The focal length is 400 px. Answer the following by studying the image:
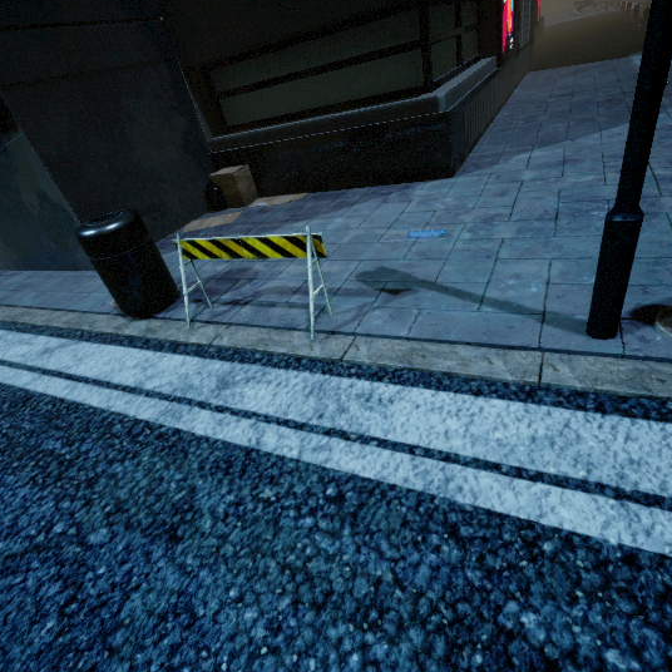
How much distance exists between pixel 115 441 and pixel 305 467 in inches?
54.8

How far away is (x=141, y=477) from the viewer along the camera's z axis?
91.8 inches

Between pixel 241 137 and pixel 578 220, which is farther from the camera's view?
pixel 241 137

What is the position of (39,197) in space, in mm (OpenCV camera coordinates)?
(-3800, -1767, 5285)

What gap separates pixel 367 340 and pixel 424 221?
219cm

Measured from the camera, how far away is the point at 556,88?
9.46 metres

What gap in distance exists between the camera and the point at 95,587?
1822mm

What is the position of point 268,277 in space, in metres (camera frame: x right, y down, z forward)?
(-0.69, -0.59, 4.18)

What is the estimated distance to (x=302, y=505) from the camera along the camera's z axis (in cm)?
193

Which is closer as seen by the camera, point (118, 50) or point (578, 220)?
point (578, 220)

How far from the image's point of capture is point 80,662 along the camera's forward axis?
1.57 m

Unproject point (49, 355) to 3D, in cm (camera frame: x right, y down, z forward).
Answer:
(-279, 20, 395)

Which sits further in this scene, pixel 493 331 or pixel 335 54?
pixel 335 54

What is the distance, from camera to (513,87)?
1023 centimetres

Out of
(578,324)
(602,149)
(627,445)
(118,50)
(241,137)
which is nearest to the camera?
(627,445)

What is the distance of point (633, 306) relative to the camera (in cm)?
252

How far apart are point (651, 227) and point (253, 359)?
3.39 meters

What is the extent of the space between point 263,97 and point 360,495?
22.0 ft

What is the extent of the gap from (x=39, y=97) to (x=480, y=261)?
207 inches

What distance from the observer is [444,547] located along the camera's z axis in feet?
5.31

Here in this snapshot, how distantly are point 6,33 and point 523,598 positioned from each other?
666cm

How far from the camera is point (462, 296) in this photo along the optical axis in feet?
10.1

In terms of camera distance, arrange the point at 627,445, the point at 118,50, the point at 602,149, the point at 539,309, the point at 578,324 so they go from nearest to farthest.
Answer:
1. the point at 627,445
2. the point at 578,324
3. the point at 539,309
4. the point at 602,149
5. the point at 118,50
